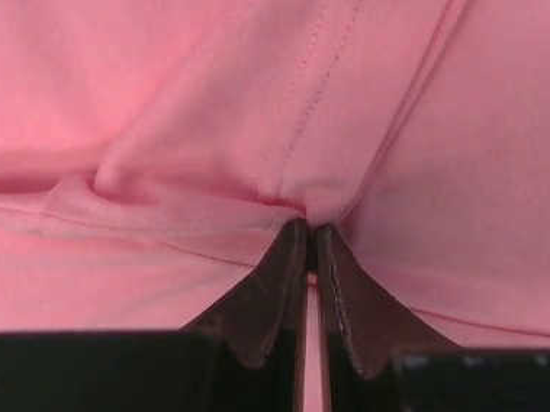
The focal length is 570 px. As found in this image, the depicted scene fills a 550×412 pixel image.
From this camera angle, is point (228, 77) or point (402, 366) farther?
point (228, 77)

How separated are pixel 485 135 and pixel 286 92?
0.047 m

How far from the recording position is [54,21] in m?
0.142

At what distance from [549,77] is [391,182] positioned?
4.3 centimetres

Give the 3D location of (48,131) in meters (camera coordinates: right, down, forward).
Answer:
(-0.061, -0.020, 0.157)

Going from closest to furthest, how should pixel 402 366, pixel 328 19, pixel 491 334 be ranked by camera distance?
pixel 402 366, pixel 328 19, pixel 491 334

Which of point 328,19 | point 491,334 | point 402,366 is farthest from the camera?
point 491,334

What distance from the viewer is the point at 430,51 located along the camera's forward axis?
12.2cm

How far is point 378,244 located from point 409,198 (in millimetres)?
16

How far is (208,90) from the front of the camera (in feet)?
0.448

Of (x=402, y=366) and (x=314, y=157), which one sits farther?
(x=314, y=157)

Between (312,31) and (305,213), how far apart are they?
0.046m

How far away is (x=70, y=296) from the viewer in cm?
18.2

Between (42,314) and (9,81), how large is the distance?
76mm

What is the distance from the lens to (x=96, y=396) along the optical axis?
0.033m

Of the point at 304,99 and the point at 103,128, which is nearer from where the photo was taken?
the point at 304,99

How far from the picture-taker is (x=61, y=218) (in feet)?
0.529

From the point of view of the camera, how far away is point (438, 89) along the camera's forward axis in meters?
0.126

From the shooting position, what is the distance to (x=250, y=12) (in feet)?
0.415

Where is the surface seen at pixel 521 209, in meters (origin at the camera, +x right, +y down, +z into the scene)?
(0.060, 0.001, 0.134)

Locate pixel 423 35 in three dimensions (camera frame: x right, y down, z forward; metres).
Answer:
(0.032, -0.037, 0.119)

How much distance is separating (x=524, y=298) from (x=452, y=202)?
33 mm

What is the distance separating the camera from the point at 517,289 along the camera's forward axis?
0.471 feet
